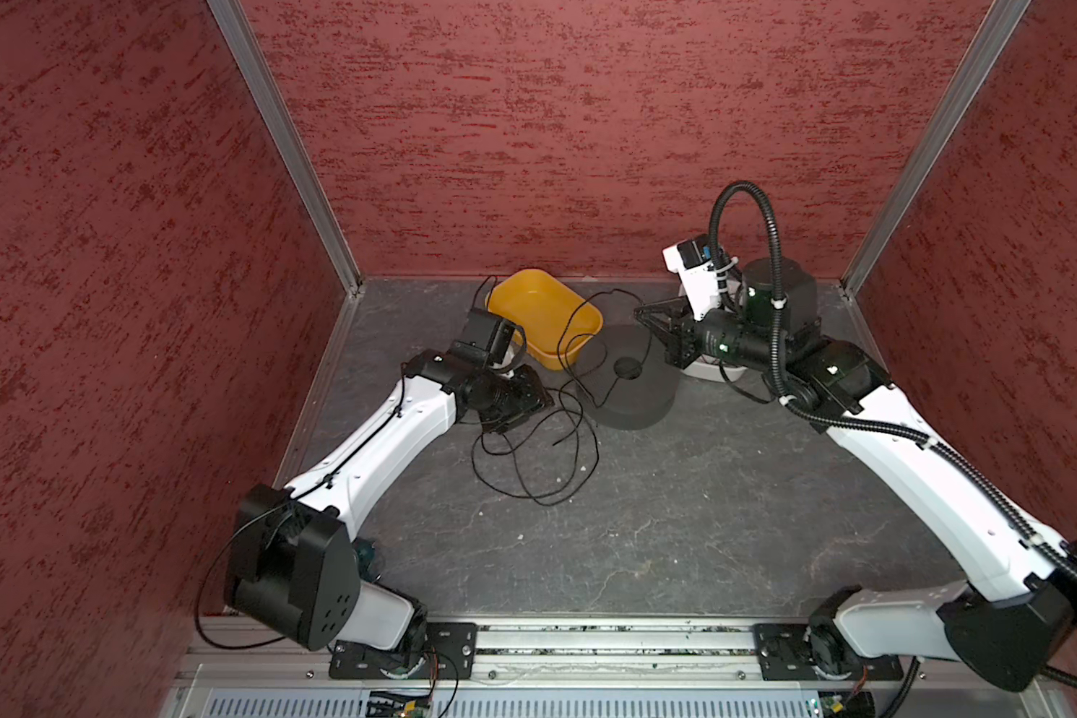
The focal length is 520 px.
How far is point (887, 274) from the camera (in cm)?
114.8
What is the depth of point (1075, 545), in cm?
40.9
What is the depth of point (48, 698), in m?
0.562
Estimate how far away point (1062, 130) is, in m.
0.728
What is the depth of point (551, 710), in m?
0.721
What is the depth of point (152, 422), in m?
0.691
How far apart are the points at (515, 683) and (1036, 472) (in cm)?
81.7
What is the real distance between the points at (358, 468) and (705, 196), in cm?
85.1
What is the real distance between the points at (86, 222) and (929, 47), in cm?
121.9
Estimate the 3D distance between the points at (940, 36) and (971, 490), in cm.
78.1
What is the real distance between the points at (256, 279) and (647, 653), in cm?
88.8
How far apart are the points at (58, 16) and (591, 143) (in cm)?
72.1
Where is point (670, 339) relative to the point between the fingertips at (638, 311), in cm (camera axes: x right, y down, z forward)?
3.4, 3.5, -4.5
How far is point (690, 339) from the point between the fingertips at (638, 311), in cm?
10.3
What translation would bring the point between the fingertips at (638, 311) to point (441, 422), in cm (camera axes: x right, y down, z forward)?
-22.9, 12.5, -11.9
